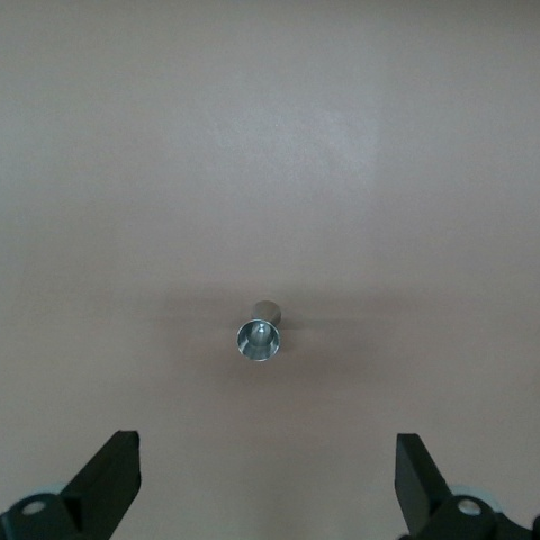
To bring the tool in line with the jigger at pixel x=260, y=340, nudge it left.
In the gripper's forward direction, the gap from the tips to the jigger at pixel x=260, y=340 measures 13.2 in.
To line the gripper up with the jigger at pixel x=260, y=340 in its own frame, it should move 1.3 in to the left and 1.7 in down.
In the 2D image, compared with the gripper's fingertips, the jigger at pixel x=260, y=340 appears higher.
